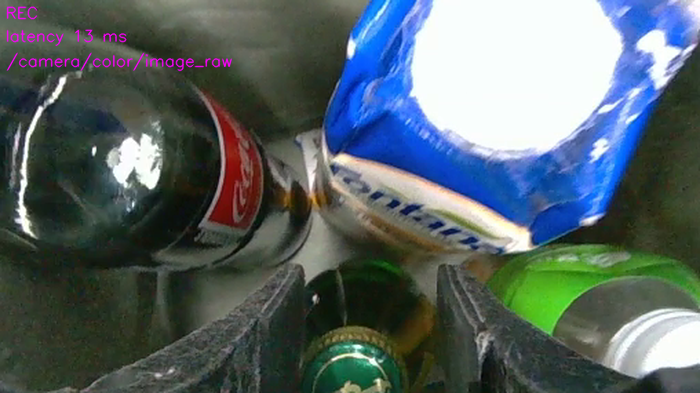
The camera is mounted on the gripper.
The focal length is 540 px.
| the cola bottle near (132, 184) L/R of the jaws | Left. |
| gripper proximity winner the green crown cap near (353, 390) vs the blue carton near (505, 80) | The green crown cap. |
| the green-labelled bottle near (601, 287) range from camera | 14 cm. |
